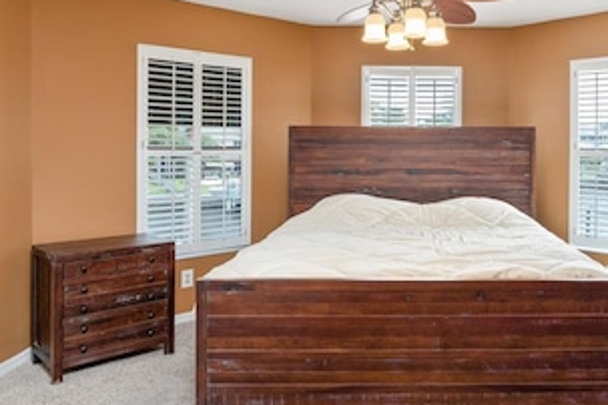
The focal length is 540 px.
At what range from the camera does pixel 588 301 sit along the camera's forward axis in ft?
7.96

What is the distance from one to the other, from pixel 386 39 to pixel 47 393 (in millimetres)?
2842

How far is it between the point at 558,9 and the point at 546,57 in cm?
58

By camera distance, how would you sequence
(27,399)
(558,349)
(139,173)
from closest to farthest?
1. (558,349)
2. (27,399)
3. (139,173)

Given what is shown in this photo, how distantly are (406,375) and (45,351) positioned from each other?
8.14 feet

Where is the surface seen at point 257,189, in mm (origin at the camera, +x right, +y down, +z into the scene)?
(-363, -142, 5076)

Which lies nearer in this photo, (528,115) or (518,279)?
(518,279)

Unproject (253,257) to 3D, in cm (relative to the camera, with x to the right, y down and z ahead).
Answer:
(-24, 28, 313)

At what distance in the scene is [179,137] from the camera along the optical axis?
15.4 ft

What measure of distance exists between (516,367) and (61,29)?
12.2ft

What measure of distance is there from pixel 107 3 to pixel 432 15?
8.90 feet

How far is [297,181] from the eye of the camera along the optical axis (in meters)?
4.83

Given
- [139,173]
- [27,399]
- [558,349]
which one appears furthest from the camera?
[139,173]

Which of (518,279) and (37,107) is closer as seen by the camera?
(518,279)

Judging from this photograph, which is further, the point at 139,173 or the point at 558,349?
the point at 139,173

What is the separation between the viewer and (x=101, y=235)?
14.5ft

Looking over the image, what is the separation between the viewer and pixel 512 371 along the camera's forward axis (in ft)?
8.28

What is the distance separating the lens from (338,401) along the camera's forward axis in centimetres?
270

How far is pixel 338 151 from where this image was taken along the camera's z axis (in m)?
4.77

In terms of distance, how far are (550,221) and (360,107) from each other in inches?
82.5

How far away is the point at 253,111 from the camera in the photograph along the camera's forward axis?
16.3 ft

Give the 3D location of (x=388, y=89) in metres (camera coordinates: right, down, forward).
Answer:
(0.83, -1.10, 5.07)

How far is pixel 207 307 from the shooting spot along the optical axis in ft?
9.13
